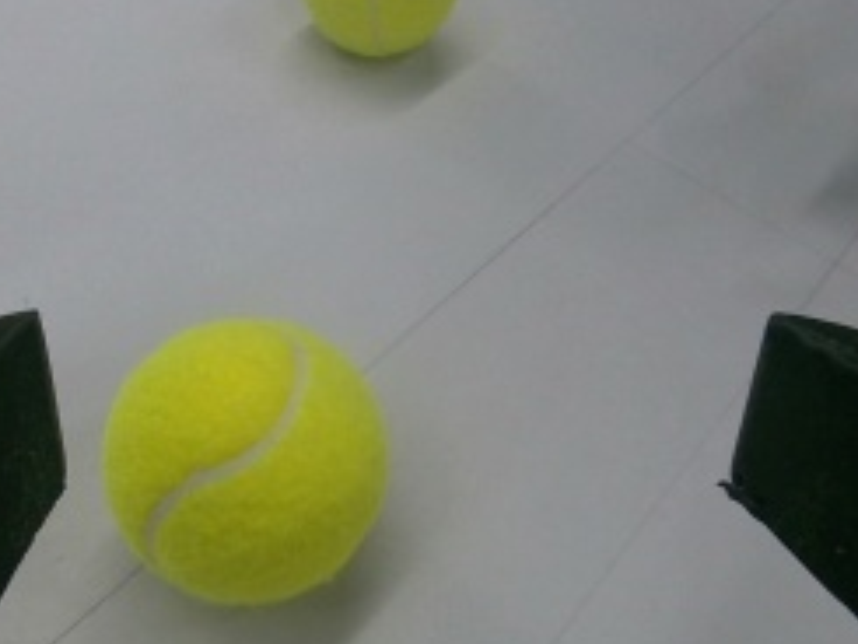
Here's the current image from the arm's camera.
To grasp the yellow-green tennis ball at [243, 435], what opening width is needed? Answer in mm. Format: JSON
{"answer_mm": 62}
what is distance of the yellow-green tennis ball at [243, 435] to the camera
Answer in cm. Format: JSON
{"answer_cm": 15.2}
